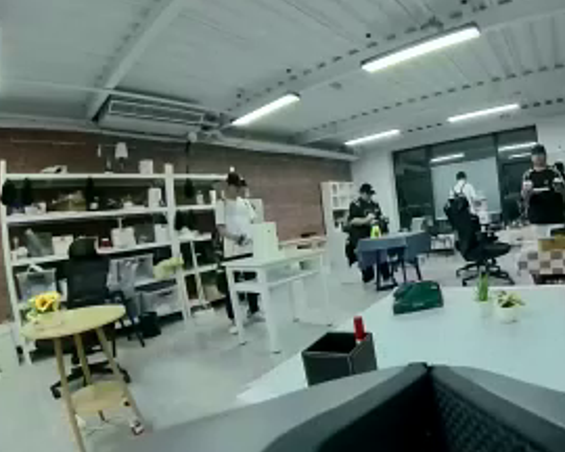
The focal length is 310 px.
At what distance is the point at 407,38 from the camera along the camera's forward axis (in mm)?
2701

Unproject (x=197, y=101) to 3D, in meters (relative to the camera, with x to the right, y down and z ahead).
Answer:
(-1.193, -1.612, 4.331)

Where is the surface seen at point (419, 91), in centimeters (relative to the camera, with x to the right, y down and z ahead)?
(183.2, -198.5, 402.3)

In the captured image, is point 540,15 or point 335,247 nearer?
point 540,15

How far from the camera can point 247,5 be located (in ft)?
7.962

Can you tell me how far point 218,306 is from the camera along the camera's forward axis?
4618 millimetres

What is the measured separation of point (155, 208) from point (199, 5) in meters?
2.503

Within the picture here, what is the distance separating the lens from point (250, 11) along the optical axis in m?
2.513

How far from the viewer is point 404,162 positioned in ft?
15.623

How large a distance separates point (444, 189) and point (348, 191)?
192.0 cm

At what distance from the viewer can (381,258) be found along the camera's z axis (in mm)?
4009

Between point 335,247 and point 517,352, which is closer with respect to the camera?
point 517,352

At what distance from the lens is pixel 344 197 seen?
5.528m

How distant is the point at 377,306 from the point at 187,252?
12.538 ft

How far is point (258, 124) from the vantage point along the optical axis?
532.5 centimetres

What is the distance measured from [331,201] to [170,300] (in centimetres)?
289.3

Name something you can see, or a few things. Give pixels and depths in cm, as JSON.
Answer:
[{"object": "distant holder", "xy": [340, 356], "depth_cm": 44.6}]

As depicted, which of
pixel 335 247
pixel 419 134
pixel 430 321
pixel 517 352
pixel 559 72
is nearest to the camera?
pixel 517 352
